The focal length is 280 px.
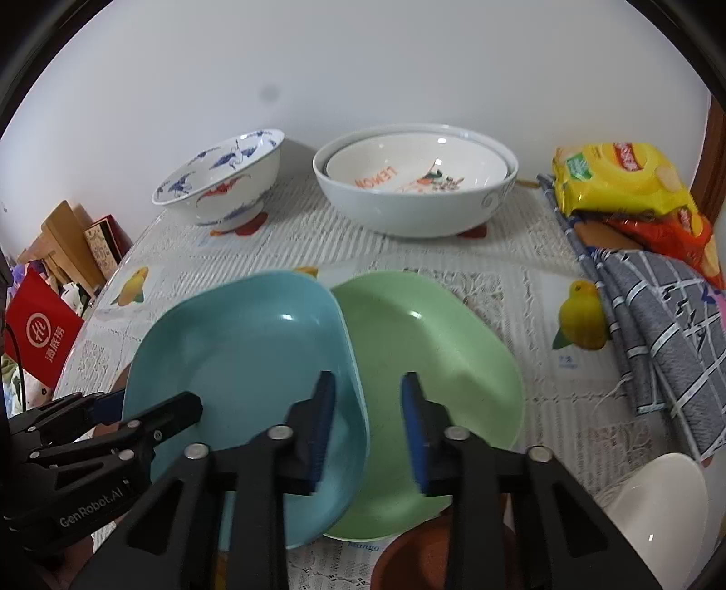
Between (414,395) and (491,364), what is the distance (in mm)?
71

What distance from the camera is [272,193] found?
35.1 centimetres

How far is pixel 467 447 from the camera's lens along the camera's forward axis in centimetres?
7.1

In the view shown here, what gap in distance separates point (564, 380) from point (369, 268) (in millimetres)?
172

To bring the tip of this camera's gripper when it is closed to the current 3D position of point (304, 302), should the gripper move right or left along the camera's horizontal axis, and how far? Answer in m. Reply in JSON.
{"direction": "left", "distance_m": 0.037}

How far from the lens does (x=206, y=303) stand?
0.155 metres

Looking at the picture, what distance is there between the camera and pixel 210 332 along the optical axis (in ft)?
0.526

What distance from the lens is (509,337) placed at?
0.179m

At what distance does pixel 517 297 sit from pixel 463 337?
70mm

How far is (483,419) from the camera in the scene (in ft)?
0.454

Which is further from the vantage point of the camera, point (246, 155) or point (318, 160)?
point (246, 155)

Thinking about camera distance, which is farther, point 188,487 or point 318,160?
point 318,160

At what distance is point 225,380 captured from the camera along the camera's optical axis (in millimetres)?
145

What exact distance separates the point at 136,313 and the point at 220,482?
0.289 m

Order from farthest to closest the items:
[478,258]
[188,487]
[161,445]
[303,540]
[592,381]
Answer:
[478,258], [592,381], [161,445], [303,540], [188,487]

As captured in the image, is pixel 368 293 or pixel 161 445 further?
pixel 368 293

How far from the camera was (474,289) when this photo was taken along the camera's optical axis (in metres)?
0.205

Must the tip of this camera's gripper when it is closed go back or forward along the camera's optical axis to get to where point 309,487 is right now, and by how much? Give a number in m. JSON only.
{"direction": "back", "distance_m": 0.067}

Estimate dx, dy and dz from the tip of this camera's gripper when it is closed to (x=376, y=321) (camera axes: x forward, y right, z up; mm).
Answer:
(62, 4, 28)

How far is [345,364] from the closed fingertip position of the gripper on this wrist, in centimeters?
1.9

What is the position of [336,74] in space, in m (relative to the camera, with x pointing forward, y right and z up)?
(0.255, -0.040, 0.292)

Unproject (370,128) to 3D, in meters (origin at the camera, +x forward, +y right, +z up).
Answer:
(0.290, 0.001, 0.220)

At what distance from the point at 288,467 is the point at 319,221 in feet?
0.863

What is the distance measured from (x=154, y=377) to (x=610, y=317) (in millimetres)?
335

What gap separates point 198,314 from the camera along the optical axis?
0.156 m

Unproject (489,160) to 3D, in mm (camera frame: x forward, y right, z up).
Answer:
(243, 126, 155)

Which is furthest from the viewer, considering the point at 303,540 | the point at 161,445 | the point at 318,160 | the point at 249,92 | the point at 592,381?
the point at 249,92
